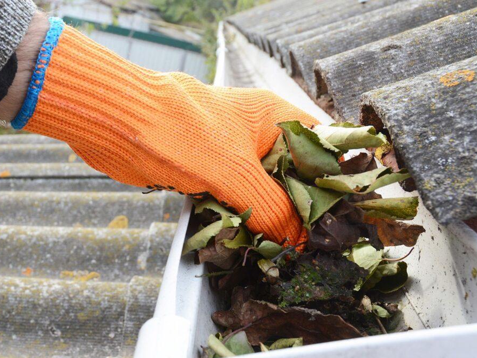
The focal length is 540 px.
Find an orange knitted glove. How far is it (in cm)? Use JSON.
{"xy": [163, 129], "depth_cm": 36.9}
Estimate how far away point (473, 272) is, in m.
0.267
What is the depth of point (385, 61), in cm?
42.7
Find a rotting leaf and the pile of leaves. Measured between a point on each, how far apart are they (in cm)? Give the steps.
Rotting leaf: pixel (284, 322), depth ≈ 30.5 cm
Pile of leaves: pixel (318, 264), depth ≈ 31.5 cm
Gap in the image plane ≈ 3.8 cm
Depth gap = 31.5 - 30.5 = 1.0 cm
Total distance = √(gap in the image plane² + depth gap²) = √(3.8² + 1.0²) = 3.9 cm
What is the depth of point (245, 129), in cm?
38.8
